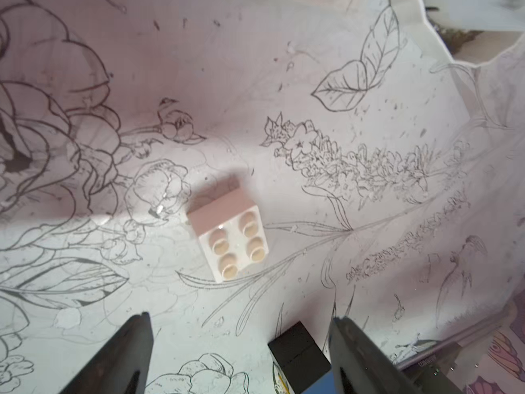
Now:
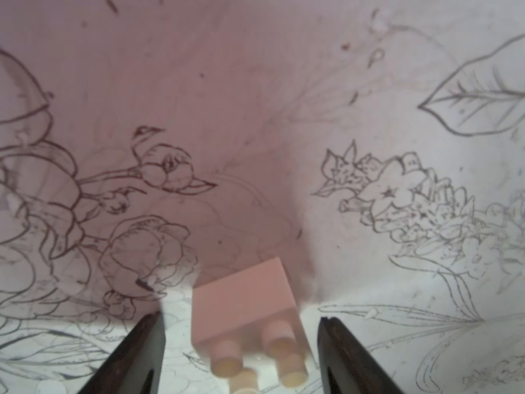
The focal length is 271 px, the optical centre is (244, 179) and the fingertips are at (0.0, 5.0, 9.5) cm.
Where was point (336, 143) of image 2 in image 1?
[272, 113]
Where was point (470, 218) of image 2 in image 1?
[340, 161]
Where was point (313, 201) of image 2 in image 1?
[260, 149]
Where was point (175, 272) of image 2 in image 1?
[175, 202]
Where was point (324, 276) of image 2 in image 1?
[266, 201]
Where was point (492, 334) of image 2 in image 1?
[358, 239]
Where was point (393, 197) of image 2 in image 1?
[301, 147]
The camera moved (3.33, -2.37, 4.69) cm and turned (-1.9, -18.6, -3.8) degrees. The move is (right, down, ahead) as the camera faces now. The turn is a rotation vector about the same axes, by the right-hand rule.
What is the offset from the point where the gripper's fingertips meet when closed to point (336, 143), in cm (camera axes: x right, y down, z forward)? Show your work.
In image 1: (272, 113)
Lens distortion: small, but non-square pixels can throw off triangulation
Depth ≈ 7.9 cm
Right of the camera = (x − centre x) × depth / focal length = (336 − 244) × 7.9 / 271 = 2.7 cm
Down from the camera = (y − centre y) × depth / focal length = (143 − 179) × 7.9 / 271 = -1.0 cm
From the fingertips = (right, down, depth) − fingertips = (2.7, -1.0, 7.9) − (0.0, 5.0, 9.5) = (2.7, -6.0, -1.6) cm
Between the fingers? no
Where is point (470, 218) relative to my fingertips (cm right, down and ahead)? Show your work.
In image 1: (340, 161)
Lens distortion: small
With the camera's turn undone = (340, 161) rotated by (1.9, 18.6, 3.8) degrees = (459, 158)
Disparity in y = 158 − 218 = -60 px
Pixels from centre = 158 − 179 = -21 px
Depth = (focal length × move down − pixels from centre × move ahead) / disparity = (271 × (-2.37) − (-21) × 4.69) / (-60) = (-642.27 − (-98.49)) / (-60) = -543.78 / (-60) = 9.1 cm
Right of the camera = (x − centre x) × depth / focal length = (470 − 244) × 9.1 / 271 = 7.6 cm
Down from the camera = (y − centre y) × depth / focal length = (218 − 179) × 9.1 / 271 = 1.3 cm
From the fingertips = (right, down, depth) − fingertips = (7.6, 1.3, 9.1) − (0.0, 5.0, 9.5) = (7.6, -3.7, -0.4) cm
Between the fingers? no
